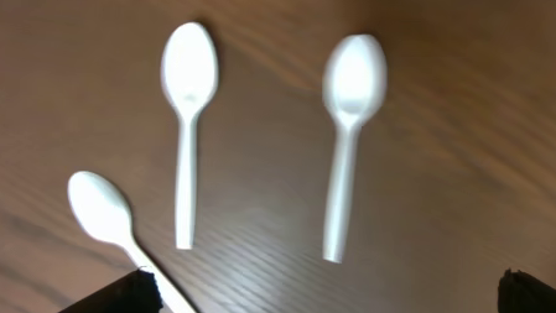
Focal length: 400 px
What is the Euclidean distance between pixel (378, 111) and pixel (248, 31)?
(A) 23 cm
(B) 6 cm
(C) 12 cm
C
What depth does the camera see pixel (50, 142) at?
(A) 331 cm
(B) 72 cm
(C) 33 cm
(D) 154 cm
C
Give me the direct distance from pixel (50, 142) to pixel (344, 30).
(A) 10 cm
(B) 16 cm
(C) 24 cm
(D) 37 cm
C
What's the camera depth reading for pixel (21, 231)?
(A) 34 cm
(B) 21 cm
A
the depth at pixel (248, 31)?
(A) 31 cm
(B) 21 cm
A
